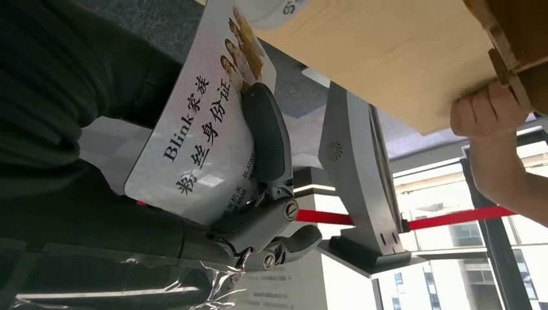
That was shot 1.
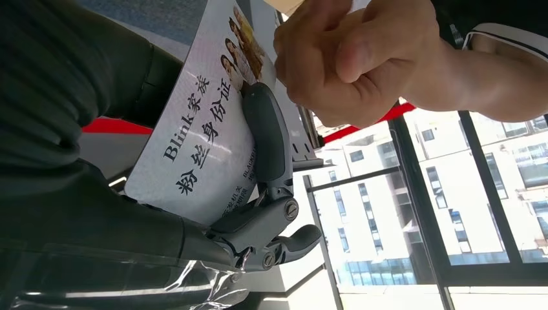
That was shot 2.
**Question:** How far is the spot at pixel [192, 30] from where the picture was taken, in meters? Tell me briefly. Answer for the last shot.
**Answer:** The scene depth at the spot at pixel [192, 30] is 1.759m.

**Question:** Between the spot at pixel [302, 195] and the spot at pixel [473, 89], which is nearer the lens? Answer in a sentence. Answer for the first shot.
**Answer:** The spot at pixel [473, 89] and the spot at pixel [302, 195] differ in depth, and the closer of them is the spot at pixel [473, 89].

